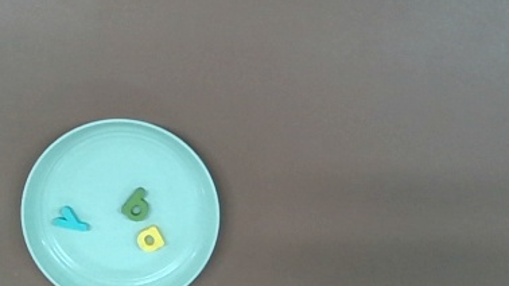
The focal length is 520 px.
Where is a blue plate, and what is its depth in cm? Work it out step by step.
Position in the image: (119, 201)
Edge pixels: (22, 214), (218, 214)
Span in the image = 218 - 22 = 196 px
True span ~ 19.8 cm
Distance = focal length * true span / span in the image = 520 * 19.8 / 196 = 52.5 cm
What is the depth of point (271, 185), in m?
0.541
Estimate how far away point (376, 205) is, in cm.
54.5
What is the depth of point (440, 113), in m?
0.528
